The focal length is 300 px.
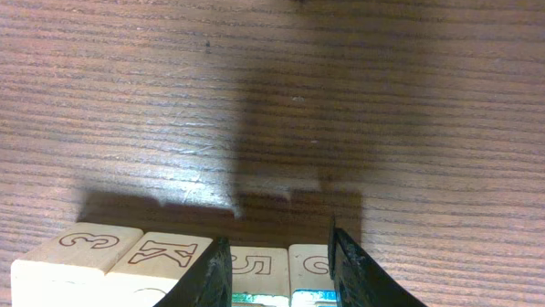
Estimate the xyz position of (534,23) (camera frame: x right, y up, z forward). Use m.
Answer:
(0.095, 0.047, 0.106)

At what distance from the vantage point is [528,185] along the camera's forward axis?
11.6 centimetres

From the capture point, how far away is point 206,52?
0.111m

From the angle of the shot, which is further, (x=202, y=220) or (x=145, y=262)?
(x=202, y=220)

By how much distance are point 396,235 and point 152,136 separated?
10.6 centimetres

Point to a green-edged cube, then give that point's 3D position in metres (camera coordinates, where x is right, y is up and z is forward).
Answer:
[260,276], at (-0.004, -0.043, 0.103)

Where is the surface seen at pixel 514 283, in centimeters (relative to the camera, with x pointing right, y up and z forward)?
(10.2, -5.5, 12.3)

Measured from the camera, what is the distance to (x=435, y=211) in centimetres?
11.9

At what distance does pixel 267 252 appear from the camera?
118 millimetres

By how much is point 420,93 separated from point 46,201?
0.158 metres

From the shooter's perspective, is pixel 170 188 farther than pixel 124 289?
Yes

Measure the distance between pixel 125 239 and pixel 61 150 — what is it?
0.149ft

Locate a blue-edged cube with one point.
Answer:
(309,273)

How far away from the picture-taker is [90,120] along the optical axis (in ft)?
0.384

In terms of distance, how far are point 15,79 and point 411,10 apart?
153mm

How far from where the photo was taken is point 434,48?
0.356 feet

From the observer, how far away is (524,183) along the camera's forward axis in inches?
4.57

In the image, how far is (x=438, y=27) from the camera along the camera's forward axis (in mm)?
107
